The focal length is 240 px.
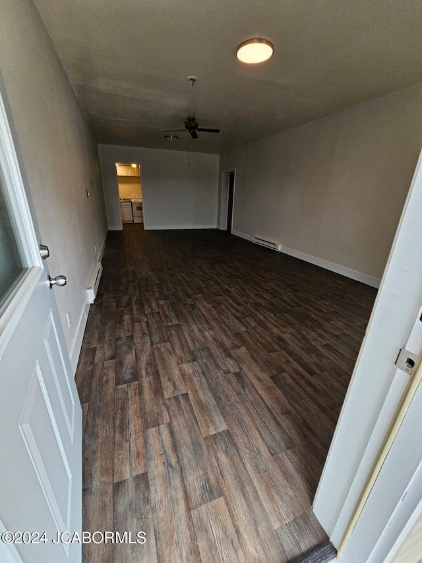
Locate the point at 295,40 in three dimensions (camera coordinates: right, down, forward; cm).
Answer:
(76, -215, 212)

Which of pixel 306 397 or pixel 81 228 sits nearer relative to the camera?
pixel 306 397

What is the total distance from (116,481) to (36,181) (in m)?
1.73

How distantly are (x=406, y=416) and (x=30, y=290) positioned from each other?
113 centimetres

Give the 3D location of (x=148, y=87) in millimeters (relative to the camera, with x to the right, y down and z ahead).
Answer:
(-818, -2546, 3117)

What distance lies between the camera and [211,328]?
7.93 feet

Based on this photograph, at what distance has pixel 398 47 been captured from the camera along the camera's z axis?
2180 mm

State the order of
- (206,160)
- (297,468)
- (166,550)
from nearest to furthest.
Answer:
(166,550)
(297,468)
(206,160)

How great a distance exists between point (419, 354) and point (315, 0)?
96.3 inches

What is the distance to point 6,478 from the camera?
44 centimetres

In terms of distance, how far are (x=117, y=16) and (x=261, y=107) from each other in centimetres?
246

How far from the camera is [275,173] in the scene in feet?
17.5

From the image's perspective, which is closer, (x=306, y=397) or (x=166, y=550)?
(x=166, y=550)

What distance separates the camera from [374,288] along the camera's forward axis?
11.6 feet

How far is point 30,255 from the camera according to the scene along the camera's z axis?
91cm

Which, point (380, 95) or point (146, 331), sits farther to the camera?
point (380, 95)

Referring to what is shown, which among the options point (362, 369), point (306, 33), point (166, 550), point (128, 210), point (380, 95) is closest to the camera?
point (362, 369)

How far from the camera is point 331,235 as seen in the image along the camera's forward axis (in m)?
4.18

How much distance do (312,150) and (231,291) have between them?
3.15 m

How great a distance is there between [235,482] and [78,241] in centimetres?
260

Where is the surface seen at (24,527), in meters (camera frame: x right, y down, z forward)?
(-0.38, 0.50, 0.49)

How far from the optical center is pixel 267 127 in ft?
15.5

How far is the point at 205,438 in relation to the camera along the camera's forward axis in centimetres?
134
